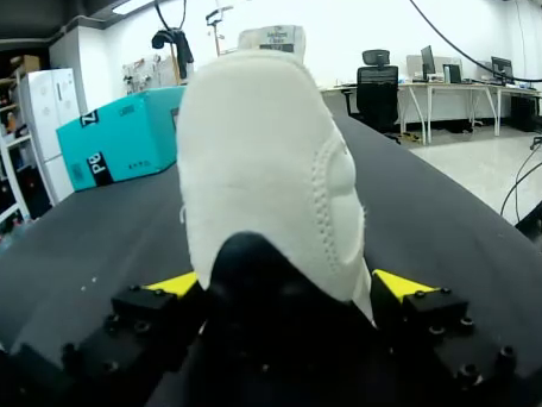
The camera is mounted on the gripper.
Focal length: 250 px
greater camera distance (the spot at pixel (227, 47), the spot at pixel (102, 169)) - the spot at pixel (227, 47)
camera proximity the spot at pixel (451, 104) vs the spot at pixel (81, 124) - the spot at pixel (81, 124)
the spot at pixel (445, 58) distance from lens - 2.54 metres
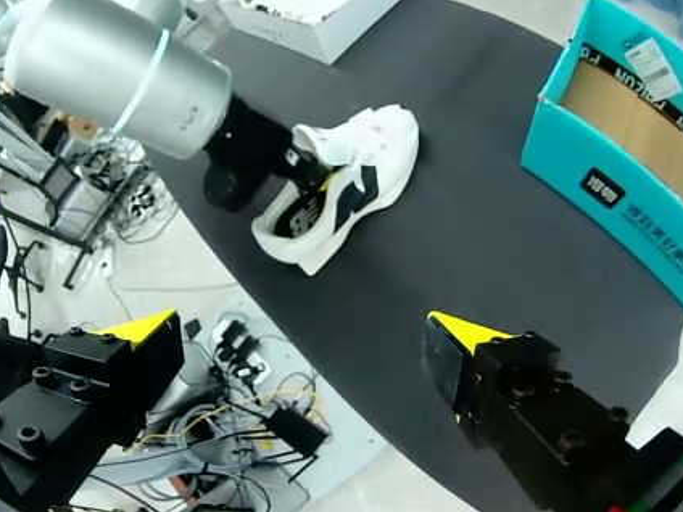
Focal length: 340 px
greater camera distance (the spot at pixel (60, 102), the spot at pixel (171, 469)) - the spot at pixel (171, 469)
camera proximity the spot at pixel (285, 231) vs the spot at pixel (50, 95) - the spot at pixel (50, 95)
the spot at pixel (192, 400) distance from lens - 1.08 metres
